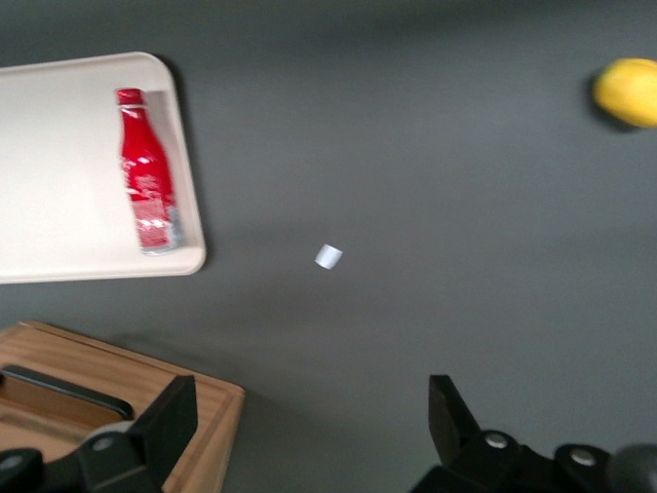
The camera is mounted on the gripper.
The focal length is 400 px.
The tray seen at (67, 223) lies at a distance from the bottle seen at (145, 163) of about 16.6 cm.
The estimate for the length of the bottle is 19.2 cm.
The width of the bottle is 4.9 cm.
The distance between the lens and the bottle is 45.5 cm.
